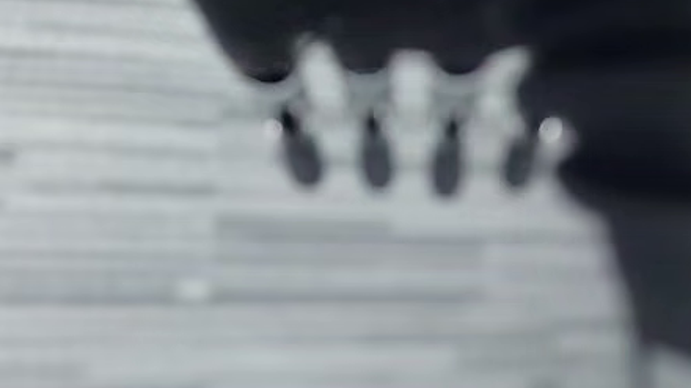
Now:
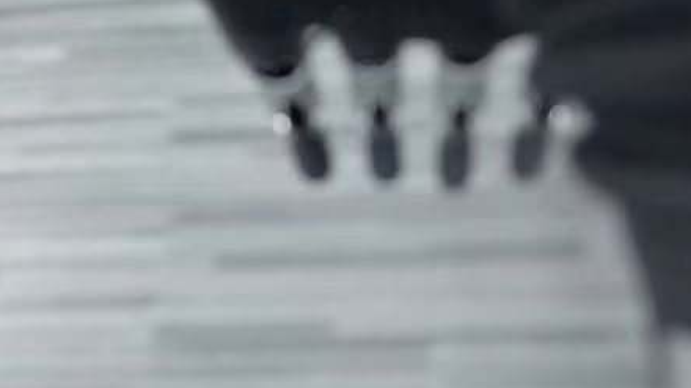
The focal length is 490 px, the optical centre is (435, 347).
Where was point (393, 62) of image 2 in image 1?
on the gripper
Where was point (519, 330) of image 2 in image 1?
[554, 234]
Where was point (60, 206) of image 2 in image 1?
[87, 89]
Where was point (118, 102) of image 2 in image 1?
out of view
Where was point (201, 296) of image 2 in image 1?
[256, 188]
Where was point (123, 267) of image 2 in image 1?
[168, 155]
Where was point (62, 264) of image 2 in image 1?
[97, 147]
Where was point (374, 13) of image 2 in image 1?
on the gripper
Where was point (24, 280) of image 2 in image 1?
[55, 160]
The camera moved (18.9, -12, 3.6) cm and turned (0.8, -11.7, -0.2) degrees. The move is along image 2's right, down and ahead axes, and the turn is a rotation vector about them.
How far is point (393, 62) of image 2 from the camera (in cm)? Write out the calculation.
In image 1: it moves with the camera, so can't triangulate
Estimated depth ~ 10.4 cm
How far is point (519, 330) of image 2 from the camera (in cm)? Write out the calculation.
In image 1: (554, 234)
Lens distortion: small
With the camera's turn undone = (554, 234) rotated by (-0.8, 11.7, 0.2) degrees = (667, 234)
Shift in x = 667 - 519 = 148 px
Pixels from centre = 667 - 435 = 232 px
Depth = (focal length * move right - pixels from centre * move ahead) / shift = (490 * 18.9 - 232 * 3.6) / 148 = (9261 - 835.2) / 148 = 8425.8 / 148 = 56.9 cm
